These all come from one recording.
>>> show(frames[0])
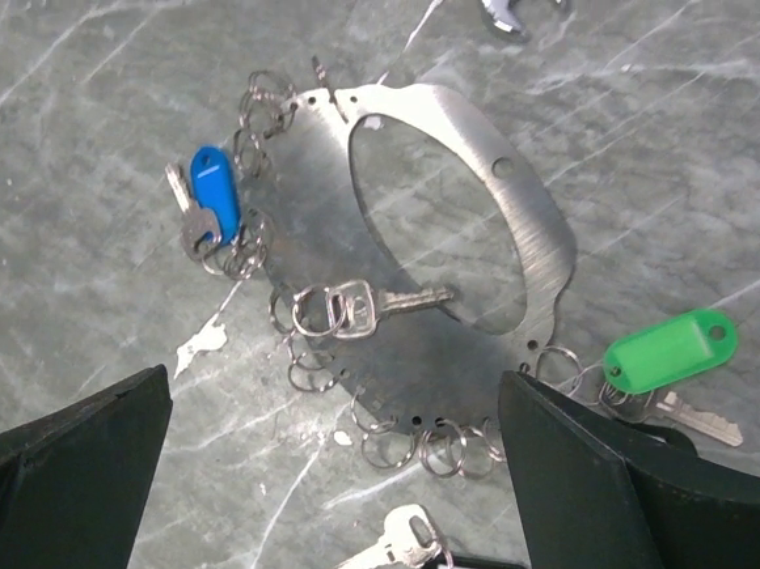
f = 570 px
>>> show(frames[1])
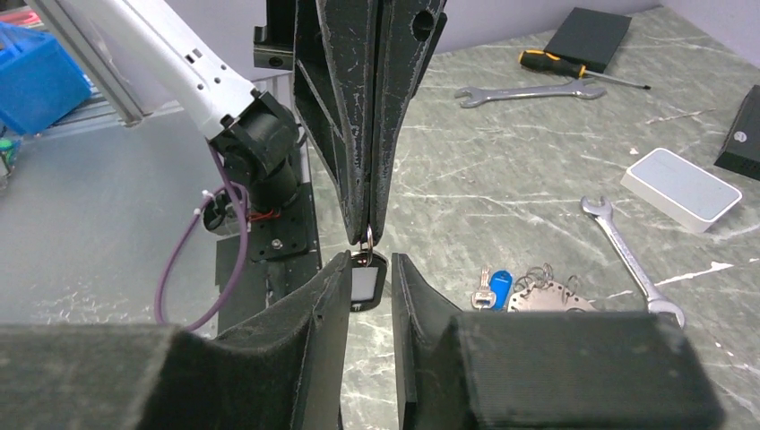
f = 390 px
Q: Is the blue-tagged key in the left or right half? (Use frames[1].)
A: Right
